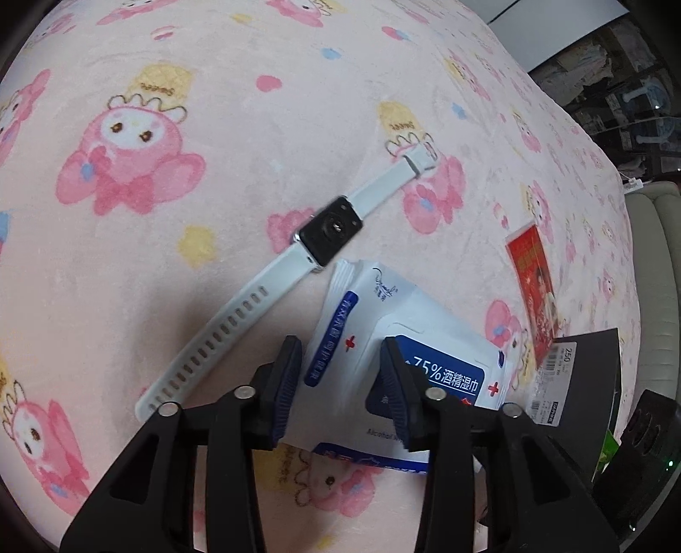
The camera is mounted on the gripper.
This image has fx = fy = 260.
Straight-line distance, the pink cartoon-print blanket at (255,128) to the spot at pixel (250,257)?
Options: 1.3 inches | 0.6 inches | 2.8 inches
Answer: 2.8 inches
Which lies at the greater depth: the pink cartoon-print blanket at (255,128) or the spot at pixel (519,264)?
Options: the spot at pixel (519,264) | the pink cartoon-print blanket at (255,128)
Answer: the spot at pixel (519,264)
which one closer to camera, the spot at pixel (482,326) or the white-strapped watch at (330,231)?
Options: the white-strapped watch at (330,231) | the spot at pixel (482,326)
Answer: the white-strapped watch at (330,231)
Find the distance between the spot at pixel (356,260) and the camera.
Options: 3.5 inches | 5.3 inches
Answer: 5.3 inches
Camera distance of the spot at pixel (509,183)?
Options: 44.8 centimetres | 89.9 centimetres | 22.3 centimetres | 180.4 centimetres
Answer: 22.3 centimetres
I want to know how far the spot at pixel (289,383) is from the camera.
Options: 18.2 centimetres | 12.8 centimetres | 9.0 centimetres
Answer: 9.0 centimetres
